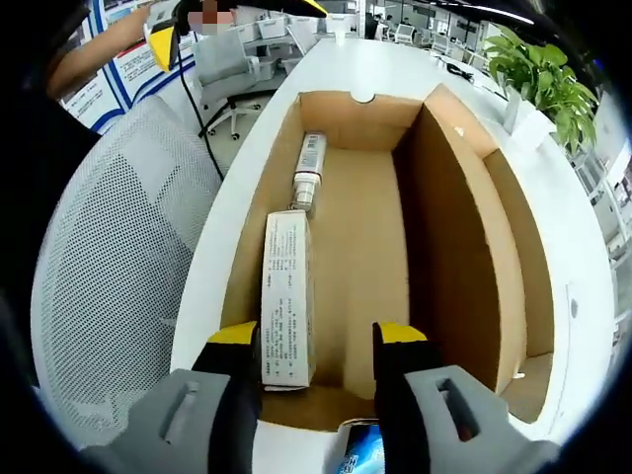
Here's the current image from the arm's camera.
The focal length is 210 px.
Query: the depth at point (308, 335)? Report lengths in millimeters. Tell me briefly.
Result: The distance between the lens and point (308, 335) is 115 millimetres.
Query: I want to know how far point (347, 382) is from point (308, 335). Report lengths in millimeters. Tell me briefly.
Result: From point (347, 382) to point (308, 335) it is 76 millimetres.
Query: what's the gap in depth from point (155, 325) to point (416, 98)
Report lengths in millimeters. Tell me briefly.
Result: Taking point (155, 325) as the reference, point (416, 98) is farther away by 199 millimetres.
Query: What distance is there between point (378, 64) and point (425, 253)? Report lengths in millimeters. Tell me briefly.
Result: In the real scene, point (378, 64) and point (425, 253) are separated by 713 millimetres, point to point.
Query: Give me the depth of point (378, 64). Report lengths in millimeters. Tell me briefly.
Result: From where the picture was taken, point (378, 64) is about 531 millimetres away.
